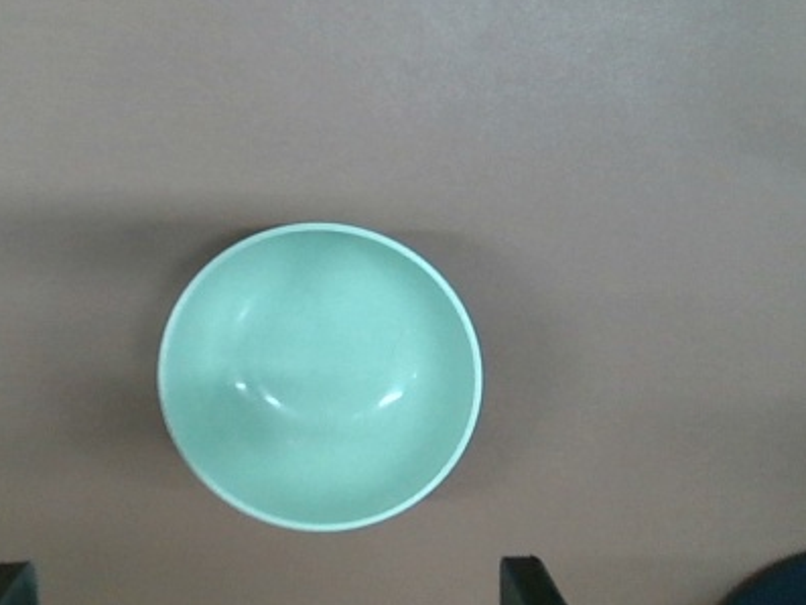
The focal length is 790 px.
Compared with the fingertips, the green bowl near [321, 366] sits off to the side by 0.012m to the right.
The camera's distance to the green bowl comes out to 0.377m.
